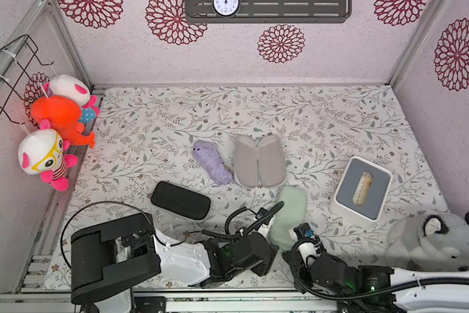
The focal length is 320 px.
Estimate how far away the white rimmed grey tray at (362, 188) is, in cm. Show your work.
True size: about 13.7 cm
Edge pixels: (339, 178), (385, 198)
Apparent size = sqrt((385 - 339)^2 + (198 - 178)^2) = 50 px
Depth = focal length * true size / apparent size = 320 * 13.7 / 50 = 87.7 cm
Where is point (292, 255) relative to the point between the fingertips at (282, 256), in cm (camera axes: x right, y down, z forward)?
1.6, -2.3, -5.0
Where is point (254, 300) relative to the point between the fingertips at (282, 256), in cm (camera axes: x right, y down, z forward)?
-7.4, 8.8, -4.5
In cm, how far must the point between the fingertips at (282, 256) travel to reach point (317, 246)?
14.2
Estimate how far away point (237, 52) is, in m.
1.180
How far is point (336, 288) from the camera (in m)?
0.634
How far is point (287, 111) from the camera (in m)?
1.167
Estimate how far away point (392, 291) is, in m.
0.594
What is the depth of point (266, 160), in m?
1.022
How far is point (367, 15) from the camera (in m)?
1.064
